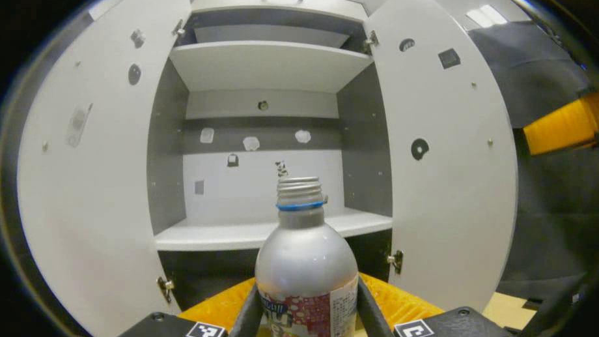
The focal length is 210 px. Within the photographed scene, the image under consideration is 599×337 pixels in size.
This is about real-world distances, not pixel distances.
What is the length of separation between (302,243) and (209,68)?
1.729 feet

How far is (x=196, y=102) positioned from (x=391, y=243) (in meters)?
0.674

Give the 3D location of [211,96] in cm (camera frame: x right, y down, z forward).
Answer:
(-27.5, -25.6, 57.3)

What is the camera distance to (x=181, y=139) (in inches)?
20.44

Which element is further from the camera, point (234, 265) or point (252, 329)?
point (234, 265)

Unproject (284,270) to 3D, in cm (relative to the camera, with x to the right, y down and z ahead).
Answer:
(-0.8, 5.4, 8.7)

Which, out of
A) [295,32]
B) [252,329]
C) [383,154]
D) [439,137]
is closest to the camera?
[252,329]

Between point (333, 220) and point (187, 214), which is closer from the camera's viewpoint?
point (333, 220)

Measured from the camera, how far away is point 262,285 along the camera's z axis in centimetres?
9.2

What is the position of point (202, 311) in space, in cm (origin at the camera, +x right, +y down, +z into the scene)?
(-5.7, 8.9, 8.1)

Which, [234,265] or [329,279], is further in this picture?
[234,265]

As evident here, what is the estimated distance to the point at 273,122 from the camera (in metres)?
0.614

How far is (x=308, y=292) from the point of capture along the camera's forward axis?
0.266 ft

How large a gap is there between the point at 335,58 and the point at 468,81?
33.3 cm

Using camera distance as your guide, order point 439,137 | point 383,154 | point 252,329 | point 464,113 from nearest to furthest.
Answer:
point 252,329, point 464,113, point 439,137, point 383,154

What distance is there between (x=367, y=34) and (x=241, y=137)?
1.559ft

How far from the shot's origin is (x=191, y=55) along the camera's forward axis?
0.359 m

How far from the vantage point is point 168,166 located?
0.412m

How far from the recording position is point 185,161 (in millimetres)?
539

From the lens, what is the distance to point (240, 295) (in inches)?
4.08

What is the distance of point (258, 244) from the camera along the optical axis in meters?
0.306

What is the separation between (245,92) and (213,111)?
11.7 centimetres

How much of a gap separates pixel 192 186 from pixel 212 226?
187 millimetres
